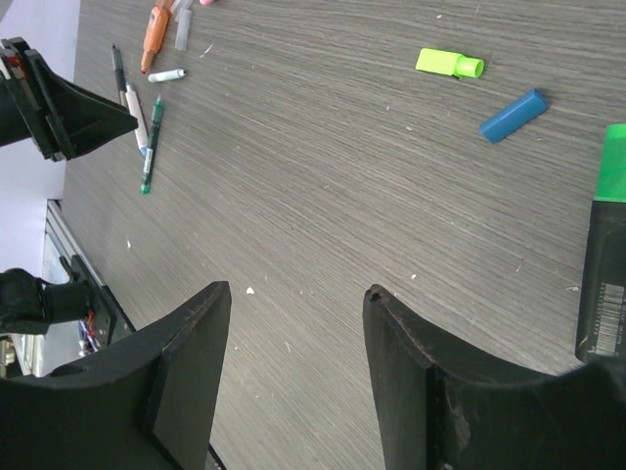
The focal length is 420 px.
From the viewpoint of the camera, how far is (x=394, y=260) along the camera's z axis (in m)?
0.274

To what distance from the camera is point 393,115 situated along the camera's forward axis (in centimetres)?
27.1

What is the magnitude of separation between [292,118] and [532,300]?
214 millimetres

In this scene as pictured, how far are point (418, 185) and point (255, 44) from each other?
0.667 ft

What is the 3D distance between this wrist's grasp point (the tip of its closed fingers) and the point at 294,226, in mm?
192

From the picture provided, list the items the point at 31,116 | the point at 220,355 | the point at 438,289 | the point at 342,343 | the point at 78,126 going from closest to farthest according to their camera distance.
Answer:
the point at 220,355 < the point at 438,289 < the point at 342,343 < the point at 31,116 < the point at 78,126

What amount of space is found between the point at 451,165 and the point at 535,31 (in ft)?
0.249

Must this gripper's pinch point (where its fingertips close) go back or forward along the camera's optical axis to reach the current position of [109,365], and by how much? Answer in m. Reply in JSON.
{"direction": "back", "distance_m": 0.073}

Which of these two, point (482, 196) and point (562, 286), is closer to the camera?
point (562, 286)

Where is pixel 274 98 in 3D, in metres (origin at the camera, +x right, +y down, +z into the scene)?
(-0.032, -0.113, 0.350)

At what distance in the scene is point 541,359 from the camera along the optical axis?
0.215 metres

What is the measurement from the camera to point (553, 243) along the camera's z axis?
20.9cm

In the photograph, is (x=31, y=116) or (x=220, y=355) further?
(x=31, y=116)

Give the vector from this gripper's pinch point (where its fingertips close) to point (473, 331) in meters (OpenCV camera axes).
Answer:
(0.097, 0.034, 0.090)

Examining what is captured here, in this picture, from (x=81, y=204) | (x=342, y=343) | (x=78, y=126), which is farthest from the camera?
(x=81, y=204)

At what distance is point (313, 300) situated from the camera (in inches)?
12.90

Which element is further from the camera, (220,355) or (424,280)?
(424,280)

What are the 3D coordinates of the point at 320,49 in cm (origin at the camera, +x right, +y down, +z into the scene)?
(0.5, -13.6, 31.2)

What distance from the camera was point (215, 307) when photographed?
0.126 m

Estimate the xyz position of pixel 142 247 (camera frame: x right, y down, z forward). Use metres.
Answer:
(-0.223, 0.016, 0.546)

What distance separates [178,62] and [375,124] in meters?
0.282

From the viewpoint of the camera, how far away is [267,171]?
0.359 m

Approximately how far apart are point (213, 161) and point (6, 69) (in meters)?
0.184

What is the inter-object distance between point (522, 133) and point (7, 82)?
15.32 inches

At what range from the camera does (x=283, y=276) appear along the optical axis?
351 millimetres

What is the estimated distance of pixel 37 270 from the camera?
91.8 cm

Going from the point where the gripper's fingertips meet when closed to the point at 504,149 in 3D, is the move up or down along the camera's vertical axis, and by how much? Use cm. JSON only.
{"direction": "up", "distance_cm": 6.5}
